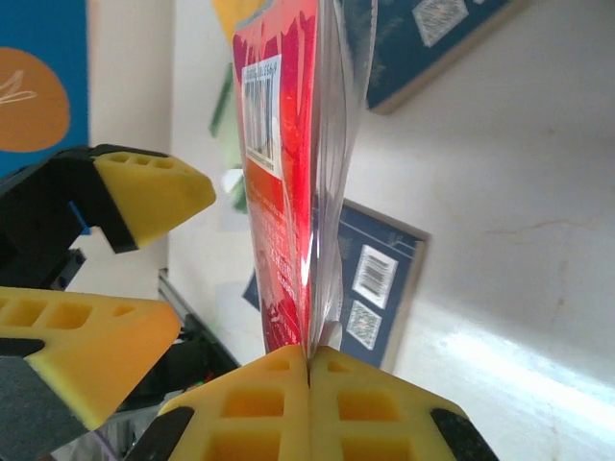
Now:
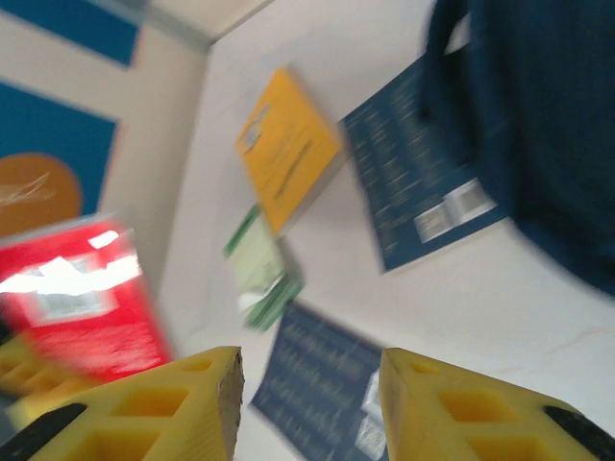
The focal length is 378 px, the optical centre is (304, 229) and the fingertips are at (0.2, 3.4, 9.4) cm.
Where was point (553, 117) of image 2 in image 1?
out of view
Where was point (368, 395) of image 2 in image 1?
[359, 272]
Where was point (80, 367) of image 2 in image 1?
out of view
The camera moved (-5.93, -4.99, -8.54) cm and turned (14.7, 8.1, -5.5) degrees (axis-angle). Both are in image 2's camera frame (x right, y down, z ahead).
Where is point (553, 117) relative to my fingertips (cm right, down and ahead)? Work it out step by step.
Match in image 1: out of view, so can't triangulate
Depth ≈ 20.2 cm
Right of the camera ≈ 13.5 cm
Down from the camera ≈ -6.0 cm
From the fingertips = (right, down, depth) − fingertips = (13.5, -6.0, 20.2) − (0.2, 3.4, 9.4) = (13.3, -9.4, 10.8) cm
Between the fingers? no
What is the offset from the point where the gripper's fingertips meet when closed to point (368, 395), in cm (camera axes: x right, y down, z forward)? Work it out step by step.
Match in image 1: (359, 272)
Lens distortion: small
Corrected for the turn = (359, 272) rotated by (-14.7, -8.1, 5.5) degrees = (297, 377)
Parallax in x = 297 − 368 = -71 px
Pixels from centre = 297 − 304 = -7 px
Depth = (focal length × move right − pixels from centre × move ahead) / parallax = (378 × (-5.93) − (-7) × (-8.54)) / (-71) = (-2241.54 − 59.78) / (-71) = -2301.32 / (-71) = 32.4 cm
Right of the camera ≈ 5.5 cm
Down from the camera ≈ 14.4 cm
From the fingertips = (right, down, depth) − fingertips = (5.5, 14.4, 32.4) − (0.2, 3.4, 9.4) = (5.3, 11.0, 23.0) cm
Between the fingers? no
